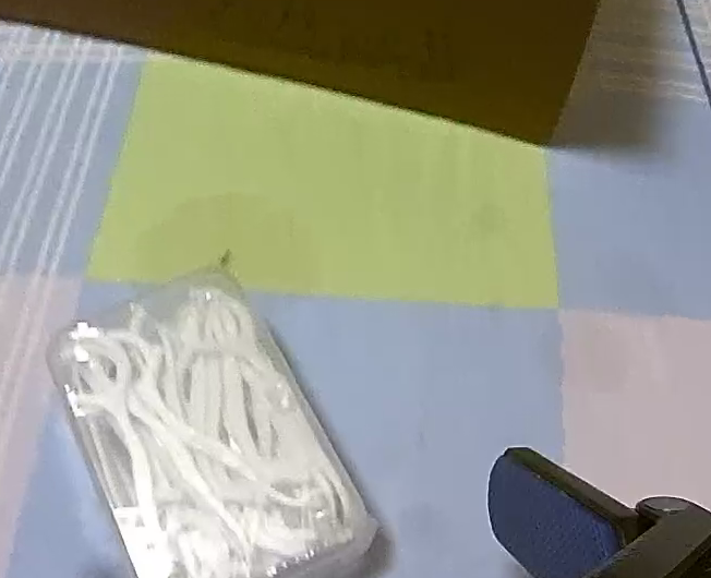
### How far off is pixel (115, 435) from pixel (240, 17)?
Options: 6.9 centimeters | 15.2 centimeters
15.2 centimeters

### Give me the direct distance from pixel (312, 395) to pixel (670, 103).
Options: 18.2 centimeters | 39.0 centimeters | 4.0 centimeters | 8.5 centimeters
18.2 centimeters

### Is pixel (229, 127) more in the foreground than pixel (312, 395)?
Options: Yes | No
No

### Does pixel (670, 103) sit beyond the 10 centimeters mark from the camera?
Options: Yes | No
Yes

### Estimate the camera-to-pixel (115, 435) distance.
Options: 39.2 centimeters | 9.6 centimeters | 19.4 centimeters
19.4 centimeters

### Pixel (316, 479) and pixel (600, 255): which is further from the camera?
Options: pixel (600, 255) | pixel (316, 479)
pixel (600, 255)

